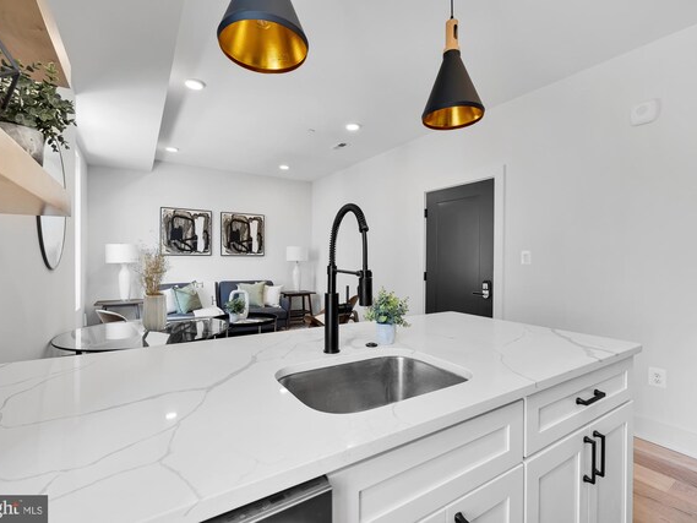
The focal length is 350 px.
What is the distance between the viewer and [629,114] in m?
2.37

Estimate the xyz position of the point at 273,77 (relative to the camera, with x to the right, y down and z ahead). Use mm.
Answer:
(-588, -1454, 2764)

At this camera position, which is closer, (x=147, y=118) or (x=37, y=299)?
(x=37, y=299)

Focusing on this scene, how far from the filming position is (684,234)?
7.00ft

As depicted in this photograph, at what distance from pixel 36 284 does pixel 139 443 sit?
1749 millimetres

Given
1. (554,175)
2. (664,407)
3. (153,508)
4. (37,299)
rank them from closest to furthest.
(153,508) → (37,299) → (664,407) → (554,175)

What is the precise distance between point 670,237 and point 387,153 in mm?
3131

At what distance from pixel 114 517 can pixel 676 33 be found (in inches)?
135

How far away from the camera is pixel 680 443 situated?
7.03ft

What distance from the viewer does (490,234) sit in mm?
3276

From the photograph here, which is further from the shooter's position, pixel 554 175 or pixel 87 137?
pixel 87 137

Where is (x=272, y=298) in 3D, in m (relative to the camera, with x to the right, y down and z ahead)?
(-1.18, 0.57, 5.46)

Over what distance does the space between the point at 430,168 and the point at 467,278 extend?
4.36 ft

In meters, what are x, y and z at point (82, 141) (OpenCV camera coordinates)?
(-2.82, -1.28, 3.75)

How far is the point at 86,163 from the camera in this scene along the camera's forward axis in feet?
15.2

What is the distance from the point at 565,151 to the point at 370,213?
103 inches

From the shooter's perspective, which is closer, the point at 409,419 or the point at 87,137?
the point at 409,419

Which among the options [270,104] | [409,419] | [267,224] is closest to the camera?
[409,419]

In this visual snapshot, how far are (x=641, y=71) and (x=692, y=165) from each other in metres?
0.74

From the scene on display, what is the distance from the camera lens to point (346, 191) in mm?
5509

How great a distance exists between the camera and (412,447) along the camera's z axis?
28.0 inches

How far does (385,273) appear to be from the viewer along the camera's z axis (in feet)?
15.2

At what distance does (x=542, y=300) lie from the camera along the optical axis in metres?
2.87
